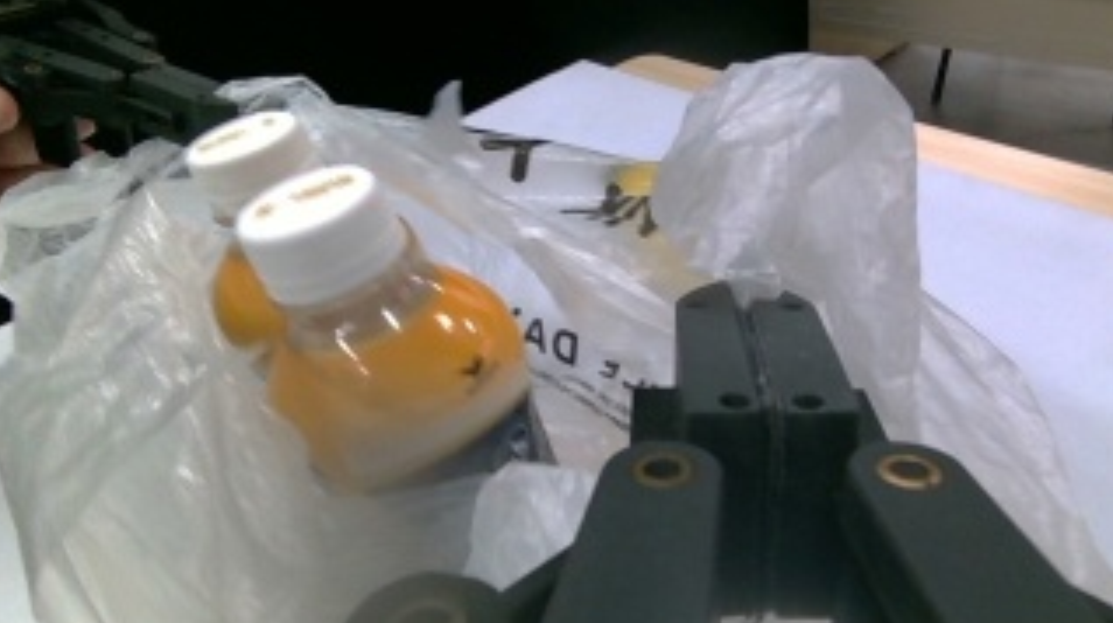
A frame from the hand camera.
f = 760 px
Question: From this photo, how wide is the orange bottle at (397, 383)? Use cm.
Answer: 5.0

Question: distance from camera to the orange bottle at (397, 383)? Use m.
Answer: 0.160

